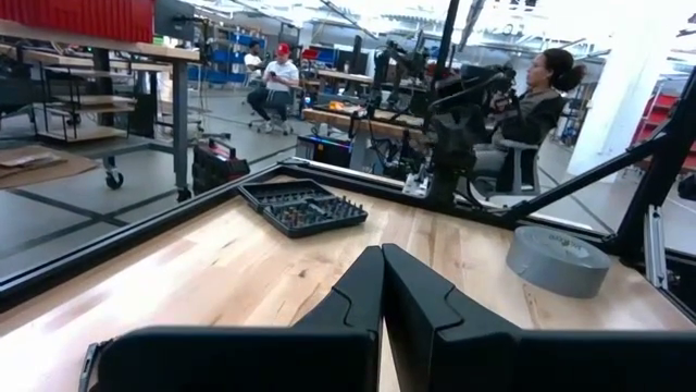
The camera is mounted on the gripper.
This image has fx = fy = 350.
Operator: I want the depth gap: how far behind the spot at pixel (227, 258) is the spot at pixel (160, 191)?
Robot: roughly 7.1 feet
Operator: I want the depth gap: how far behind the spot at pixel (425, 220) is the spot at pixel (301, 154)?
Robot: roughly 6.8 feet
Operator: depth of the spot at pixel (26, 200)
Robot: roughly 7.0 feet
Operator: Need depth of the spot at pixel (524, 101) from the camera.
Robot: roughly 7.6 feet
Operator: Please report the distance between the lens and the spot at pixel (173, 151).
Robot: roughly 7.5 feet
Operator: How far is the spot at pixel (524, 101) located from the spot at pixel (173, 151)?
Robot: roughly 7.7 feet
